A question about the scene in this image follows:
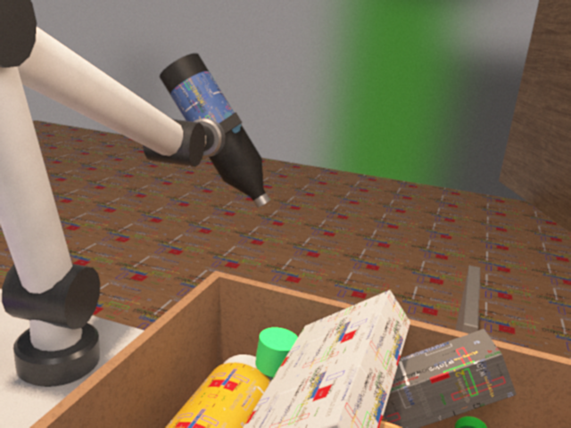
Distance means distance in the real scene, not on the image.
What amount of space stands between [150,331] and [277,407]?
144 millimetres

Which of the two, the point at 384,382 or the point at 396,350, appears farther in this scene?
the point at 396,350

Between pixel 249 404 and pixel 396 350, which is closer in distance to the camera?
pixel 396 350

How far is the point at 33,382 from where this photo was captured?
56.1 cm

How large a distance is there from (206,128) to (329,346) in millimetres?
560

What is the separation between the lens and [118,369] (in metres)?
0.42

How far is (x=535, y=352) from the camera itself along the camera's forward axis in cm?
48.0

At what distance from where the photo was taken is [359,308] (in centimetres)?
46.8

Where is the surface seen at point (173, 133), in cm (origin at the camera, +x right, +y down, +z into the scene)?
(-15.4, -11.1, 74.0)

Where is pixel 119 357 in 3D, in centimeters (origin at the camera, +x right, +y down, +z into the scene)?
(-13.3, 11.5, 43.0)

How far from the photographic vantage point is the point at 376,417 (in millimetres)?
356

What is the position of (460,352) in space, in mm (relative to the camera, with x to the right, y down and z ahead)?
(144, 114, 442)

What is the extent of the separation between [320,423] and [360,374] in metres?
0.05

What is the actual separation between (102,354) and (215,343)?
0.14 meters

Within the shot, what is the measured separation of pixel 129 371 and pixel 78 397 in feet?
0.20

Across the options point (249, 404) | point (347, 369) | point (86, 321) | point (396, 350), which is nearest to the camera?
point (347, 369)

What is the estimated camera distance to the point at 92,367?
0.59 meters

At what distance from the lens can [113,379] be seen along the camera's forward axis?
16.49 inches

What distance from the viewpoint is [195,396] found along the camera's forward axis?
46.3 cm

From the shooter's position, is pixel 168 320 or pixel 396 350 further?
pixel 168 320

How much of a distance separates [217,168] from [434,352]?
0.66 metres

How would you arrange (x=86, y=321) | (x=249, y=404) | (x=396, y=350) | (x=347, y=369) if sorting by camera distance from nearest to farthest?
(x=347, y=369)
(x=396, y=350)
(x=249, y=404)
(x=86, y=321)

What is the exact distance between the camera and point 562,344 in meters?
2.47
